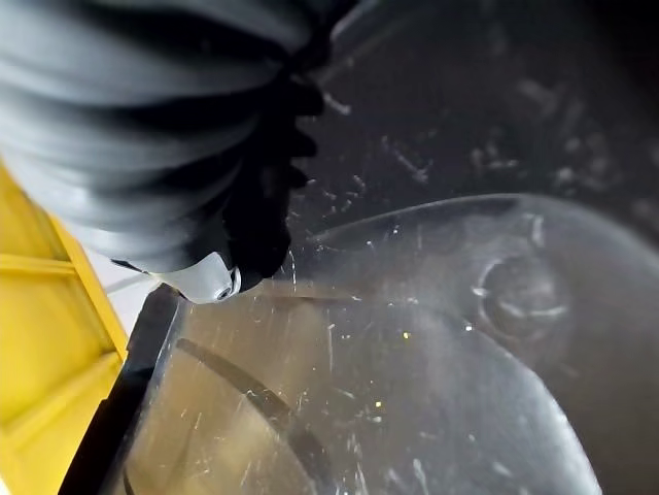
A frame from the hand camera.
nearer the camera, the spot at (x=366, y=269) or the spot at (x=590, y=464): The spot at (x=590, y=464)
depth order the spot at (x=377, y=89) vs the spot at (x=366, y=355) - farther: The spot at (x=366, y=355)
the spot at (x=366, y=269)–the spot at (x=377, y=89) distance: 4.6 centimeters
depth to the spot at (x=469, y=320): 8.1 centimeters
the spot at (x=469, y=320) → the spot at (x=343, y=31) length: 6.9 centimeters
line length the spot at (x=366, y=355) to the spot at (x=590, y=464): 4.9 centimeters
